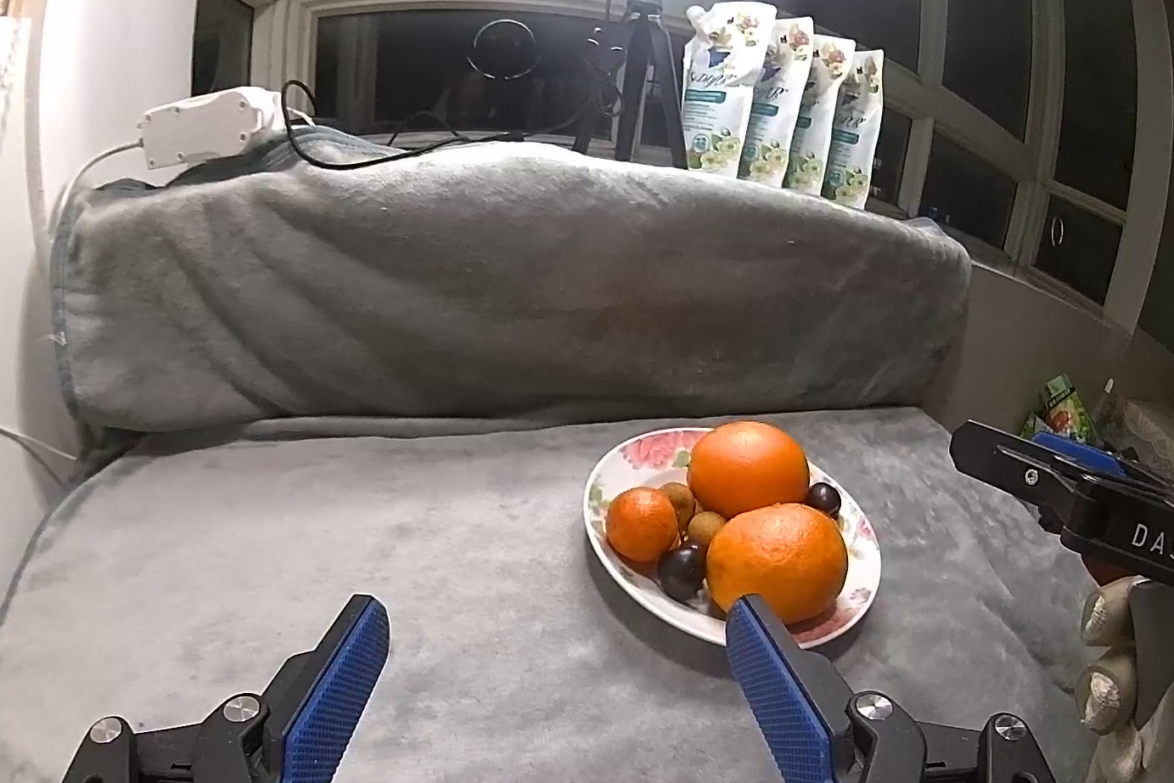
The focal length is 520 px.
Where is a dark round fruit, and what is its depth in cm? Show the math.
Position in the image: (683, 566)
Edges: (679, 547), (683, 602)
Apparent size = sqrt((683 - 679)**2 + (602 - 547)**2) = 55 px
Actual size ~ 2.7 cm
Distance from the camera = focal length * actual size / apparent size = 520 * 2.7 / 55 = 25.5 cm
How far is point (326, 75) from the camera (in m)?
0.780
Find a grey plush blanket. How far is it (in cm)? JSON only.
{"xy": [499, 278], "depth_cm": 31.9}
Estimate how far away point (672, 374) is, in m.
0.396
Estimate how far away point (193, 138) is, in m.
0.257
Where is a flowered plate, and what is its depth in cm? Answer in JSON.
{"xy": [654, 459], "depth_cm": 33.6}
